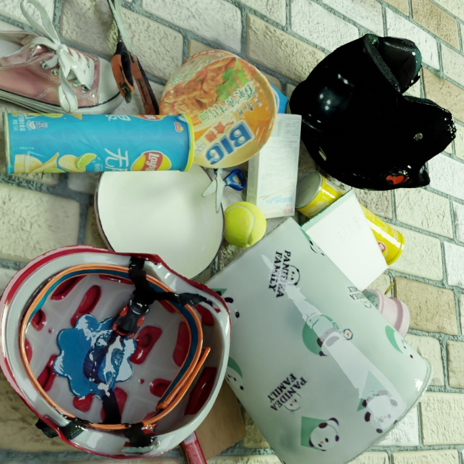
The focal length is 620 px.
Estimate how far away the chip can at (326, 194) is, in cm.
102.7
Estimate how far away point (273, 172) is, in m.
0.922
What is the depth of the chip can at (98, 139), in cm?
72.2
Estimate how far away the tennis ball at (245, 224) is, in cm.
88.0
